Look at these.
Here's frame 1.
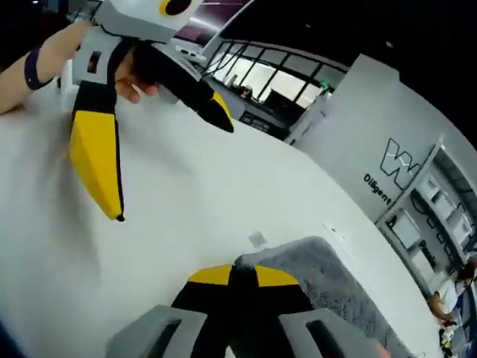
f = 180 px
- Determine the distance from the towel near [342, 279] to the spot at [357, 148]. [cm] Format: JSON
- {"estimate_cm": 250.7}
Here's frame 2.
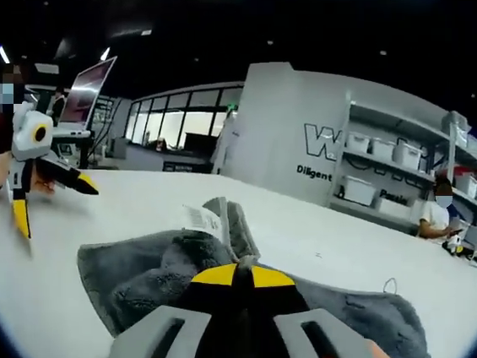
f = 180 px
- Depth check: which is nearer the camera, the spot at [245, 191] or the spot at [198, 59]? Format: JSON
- {"estimate": "spot at [245, 191]"}
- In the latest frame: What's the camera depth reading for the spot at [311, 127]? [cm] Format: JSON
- {"estimate_cm": 237.8}
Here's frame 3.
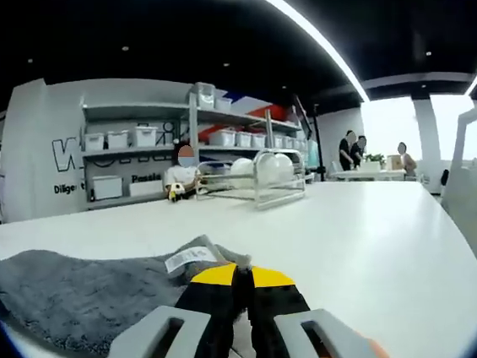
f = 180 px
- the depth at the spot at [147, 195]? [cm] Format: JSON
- {"estimate_cm": 197.1}
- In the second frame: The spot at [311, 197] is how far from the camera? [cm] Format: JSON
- {"estimate_cm": 238.1}
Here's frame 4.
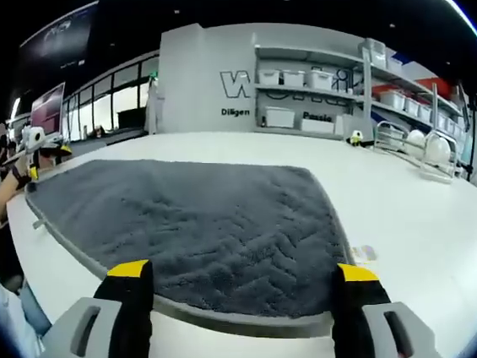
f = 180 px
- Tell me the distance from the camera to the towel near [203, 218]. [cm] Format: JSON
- {"estimate_cm": 19.1}
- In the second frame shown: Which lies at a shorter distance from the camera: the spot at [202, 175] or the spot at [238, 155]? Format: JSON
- {"estimate": "spot at [202, 175]"}
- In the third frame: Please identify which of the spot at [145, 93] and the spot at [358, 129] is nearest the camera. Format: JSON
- {"estimate": "spot at [145, 93]"}
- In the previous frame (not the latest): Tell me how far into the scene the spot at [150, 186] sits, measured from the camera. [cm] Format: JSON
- {"estimate_cm": 206.4}
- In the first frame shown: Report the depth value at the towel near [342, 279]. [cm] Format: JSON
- {"estimate_cm": 15.2}
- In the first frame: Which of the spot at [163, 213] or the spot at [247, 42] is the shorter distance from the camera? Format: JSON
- {"estimate": "spot at [163, 213]"}
